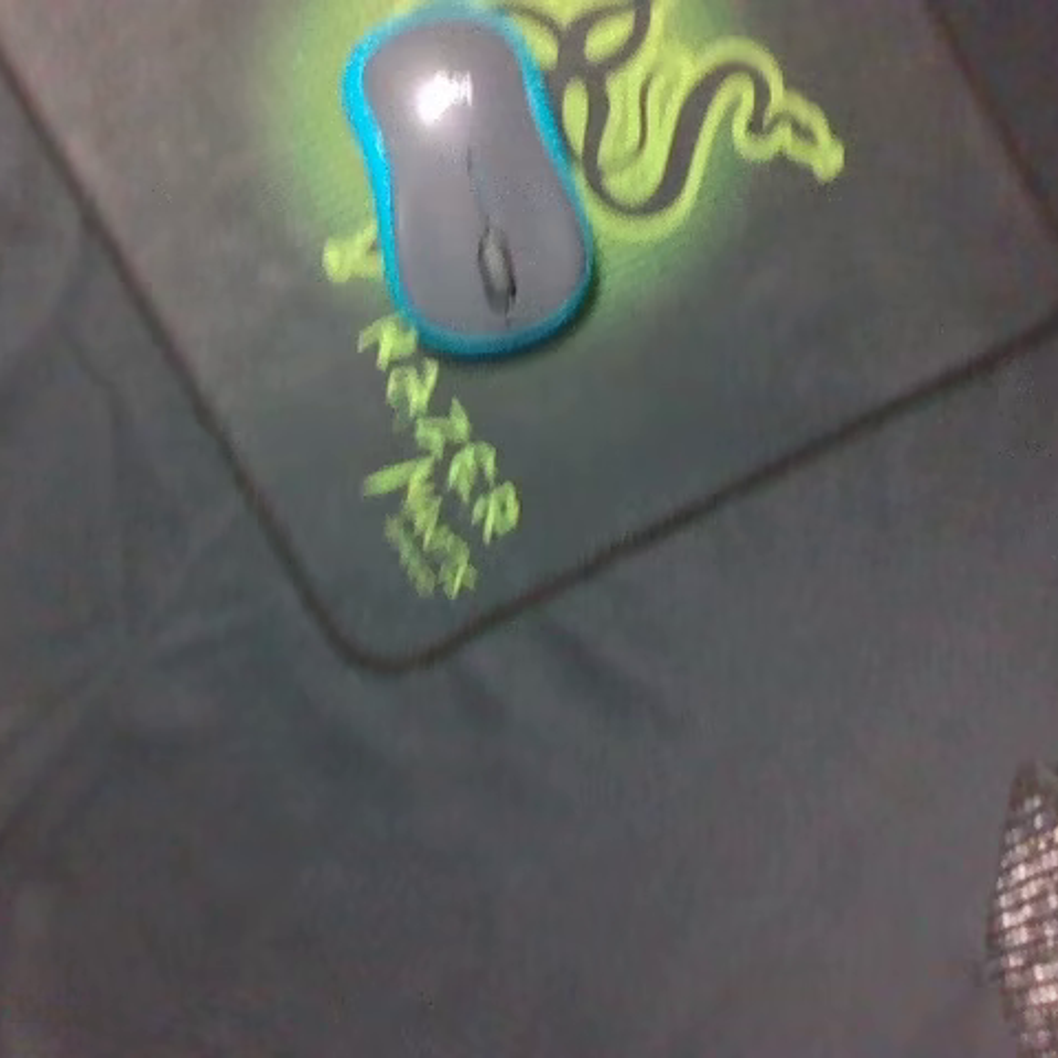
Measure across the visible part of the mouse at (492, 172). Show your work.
Physical size ≈ 5.4 cm
Edges: (375, 207), (566, 151)
Apparent size = √((566 - 375)² + (207 - 151)²) = 199 px
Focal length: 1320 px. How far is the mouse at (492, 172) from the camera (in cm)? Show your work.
Depth = focal length · physical size / apparent size = 1320 · 5.4 / 199 = 35.8 cm
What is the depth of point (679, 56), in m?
0.393
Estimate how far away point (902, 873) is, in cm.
39.6
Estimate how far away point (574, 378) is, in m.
0.392
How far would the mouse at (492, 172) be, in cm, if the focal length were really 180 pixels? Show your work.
Depth = focal length · physical size / apparent size = 180 · 5.4 / 199 = 4.9 cm
